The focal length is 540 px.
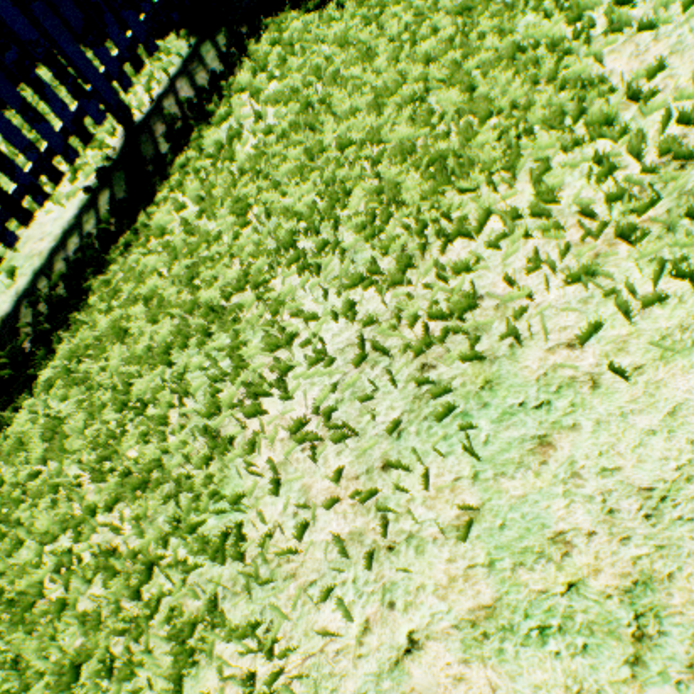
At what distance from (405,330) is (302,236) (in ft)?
3.11

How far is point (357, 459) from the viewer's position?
7.26ft

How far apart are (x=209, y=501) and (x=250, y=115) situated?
2727 millimetres

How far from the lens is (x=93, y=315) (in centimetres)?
335

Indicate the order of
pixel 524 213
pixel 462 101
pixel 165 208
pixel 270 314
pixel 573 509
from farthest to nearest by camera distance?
pixel 165 208 → pixel 462 101 → pixel 270 314 → pixel 524 213 → pixel 573 509

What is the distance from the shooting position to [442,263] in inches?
97.3

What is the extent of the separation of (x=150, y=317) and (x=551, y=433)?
2256 mm

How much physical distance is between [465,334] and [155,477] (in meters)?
1.57

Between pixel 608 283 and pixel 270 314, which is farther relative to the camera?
pixel 270 314

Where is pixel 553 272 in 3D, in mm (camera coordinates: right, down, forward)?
(839, -299, 2303)

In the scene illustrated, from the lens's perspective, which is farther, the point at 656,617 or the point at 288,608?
the point at 288,608

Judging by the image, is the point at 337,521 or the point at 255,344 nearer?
the point at 337,521

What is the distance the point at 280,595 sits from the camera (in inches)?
80.0

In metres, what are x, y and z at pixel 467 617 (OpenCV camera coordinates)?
(0.40, 0.91, 1.76)

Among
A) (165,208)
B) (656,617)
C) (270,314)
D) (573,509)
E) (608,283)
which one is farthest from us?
(165,208)

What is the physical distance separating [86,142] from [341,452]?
358 cm

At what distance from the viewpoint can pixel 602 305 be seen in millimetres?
2164

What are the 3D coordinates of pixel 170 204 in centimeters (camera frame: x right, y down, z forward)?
(-121, -96, 369)

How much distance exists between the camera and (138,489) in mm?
2558

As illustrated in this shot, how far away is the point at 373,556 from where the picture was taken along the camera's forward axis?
1.97m

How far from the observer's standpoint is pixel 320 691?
180 centimetres

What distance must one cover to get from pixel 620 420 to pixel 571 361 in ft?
0.93

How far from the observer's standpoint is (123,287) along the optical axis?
11.0 ft
